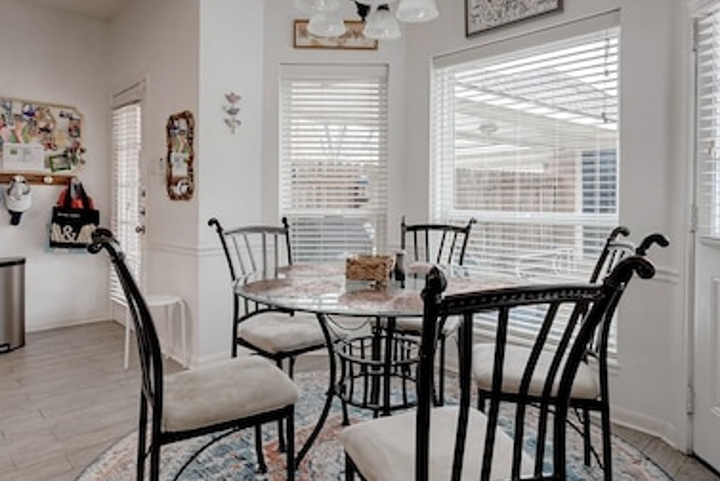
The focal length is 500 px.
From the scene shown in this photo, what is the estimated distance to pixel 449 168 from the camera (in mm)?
3476

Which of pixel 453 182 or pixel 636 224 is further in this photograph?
pixel 453 182

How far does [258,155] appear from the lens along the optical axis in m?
3.68

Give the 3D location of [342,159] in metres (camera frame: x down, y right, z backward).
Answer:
(-0.63, -0.13, -3.74)

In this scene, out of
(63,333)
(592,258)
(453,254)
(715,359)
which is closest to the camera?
(715,359)

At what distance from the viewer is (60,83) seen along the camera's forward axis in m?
4.42

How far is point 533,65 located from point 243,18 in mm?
2040

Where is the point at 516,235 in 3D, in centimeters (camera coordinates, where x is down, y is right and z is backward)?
(-4, 98, -315)

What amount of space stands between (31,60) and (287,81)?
7.99 feet

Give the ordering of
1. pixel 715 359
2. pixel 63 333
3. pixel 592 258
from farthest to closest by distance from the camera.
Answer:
pixel 63 333 > pixel 592 258 > pixel 715 359

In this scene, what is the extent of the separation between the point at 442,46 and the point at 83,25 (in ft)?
11.2

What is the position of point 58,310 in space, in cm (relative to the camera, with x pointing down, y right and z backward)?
(60, -272, -457)

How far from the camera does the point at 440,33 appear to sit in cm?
337

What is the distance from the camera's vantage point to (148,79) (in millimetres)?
3936

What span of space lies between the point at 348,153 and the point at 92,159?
2612mm

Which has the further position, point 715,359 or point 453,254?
point 453,254

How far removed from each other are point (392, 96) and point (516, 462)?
9.44 feet

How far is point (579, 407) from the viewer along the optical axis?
189 centimetres

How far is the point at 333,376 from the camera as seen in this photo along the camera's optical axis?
2.19 meters

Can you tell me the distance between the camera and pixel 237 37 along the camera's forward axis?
3.47 metres

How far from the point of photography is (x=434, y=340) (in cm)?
114

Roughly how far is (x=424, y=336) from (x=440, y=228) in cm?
203

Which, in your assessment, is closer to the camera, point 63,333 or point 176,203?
point 176,203
